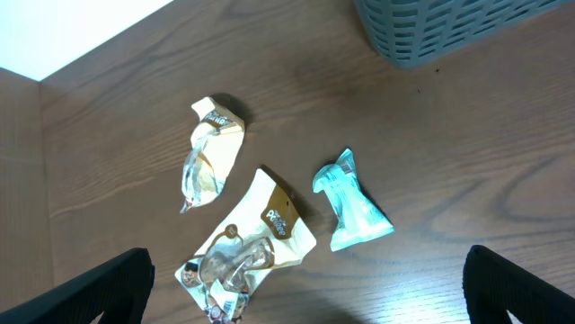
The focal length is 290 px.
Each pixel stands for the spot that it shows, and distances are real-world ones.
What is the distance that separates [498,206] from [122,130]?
0.657m

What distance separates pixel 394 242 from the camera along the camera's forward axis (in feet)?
1.301

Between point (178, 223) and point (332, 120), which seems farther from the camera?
point (178, 223)

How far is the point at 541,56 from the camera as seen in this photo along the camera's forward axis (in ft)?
1.228

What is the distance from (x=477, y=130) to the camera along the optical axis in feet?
1.262

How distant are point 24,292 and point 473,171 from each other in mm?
790

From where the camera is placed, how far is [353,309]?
15.76 inches

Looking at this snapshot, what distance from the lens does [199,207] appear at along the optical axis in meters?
0.504

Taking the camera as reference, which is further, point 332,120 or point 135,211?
point 135,211

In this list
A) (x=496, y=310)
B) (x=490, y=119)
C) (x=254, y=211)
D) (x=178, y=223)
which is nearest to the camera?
(x=496, y=310)

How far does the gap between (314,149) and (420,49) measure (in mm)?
196

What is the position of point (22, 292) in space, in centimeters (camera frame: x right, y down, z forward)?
(-49.8, 24.3, 54.0)

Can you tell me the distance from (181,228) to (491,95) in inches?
20.35

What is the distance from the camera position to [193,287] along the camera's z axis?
1.509 feet

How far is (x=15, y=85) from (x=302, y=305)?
30.91 inches

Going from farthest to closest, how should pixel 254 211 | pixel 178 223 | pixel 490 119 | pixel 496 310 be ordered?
pixel 178 223
pixel 254 211
pixel 490 119
pixel 496 310

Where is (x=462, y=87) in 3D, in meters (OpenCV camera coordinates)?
(0.238, -0.102, 0.399)

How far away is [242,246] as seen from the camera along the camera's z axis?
1.496ft

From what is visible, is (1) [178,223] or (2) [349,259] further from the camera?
(1) [178,223]

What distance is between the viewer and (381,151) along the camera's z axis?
42.0 centimetres

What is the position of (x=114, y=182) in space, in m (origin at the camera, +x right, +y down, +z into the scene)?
(-0.349, 0.040, 0.578)

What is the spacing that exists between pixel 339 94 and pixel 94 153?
20.43 inches

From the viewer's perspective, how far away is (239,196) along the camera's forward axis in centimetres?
48.3
